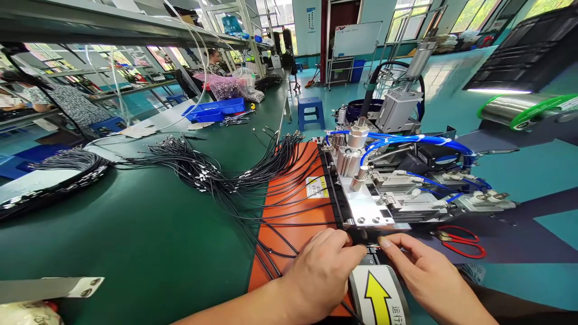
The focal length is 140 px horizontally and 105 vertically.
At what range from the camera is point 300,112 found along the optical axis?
1.983 meters

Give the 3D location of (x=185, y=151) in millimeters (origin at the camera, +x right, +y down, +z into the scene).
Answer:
(-442, -62, 572)

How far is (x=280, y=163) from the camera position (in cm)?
44.0

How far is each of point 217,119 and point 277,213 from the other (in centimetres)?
82.3

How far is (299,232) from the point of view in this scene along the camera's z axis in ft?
0.880

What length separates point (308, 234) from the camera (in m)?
0.261

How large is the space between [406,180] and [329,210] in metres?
0.184

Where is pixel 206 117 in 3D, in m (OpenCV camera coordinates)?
(-0.508, -0.347, 0.813)

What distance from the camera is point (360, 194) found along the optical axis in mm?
244

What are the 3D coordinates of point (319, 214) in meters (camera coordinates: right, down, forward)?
(0.049, 0.144, 0.296)

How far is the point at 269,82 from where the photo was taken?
1.493 metres

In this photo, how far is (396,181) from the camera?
0.309 m

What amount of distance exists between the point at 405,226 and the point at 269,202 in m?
0.265

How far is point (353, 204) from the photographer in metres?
0.231

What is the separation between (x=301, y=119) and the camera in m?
1.996
